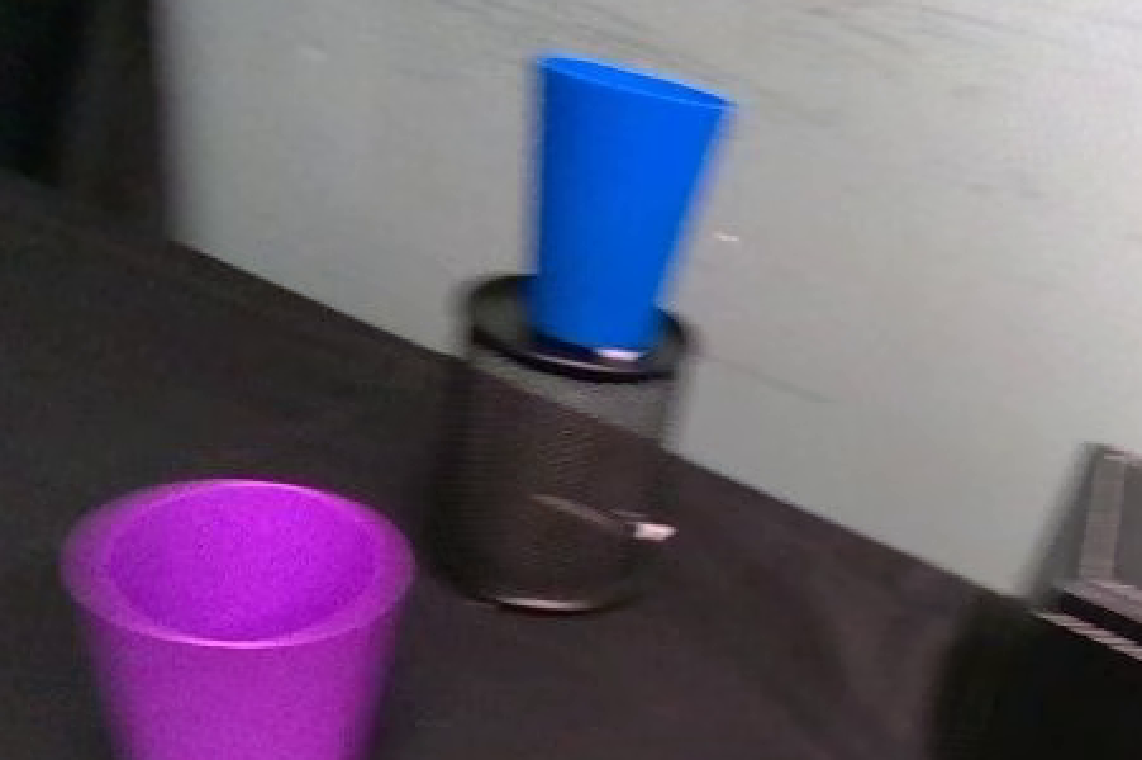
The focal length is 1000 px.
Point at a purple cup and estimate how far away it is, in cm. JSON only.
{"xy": [236, 601], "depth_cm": 24.8}
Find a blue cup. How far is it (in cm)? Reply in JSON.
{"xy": [624, 145], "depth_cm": 29.3}
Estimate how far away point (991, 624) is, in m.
0.43
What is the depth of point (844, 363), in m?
0.72
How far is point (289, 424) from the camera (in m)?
0.44
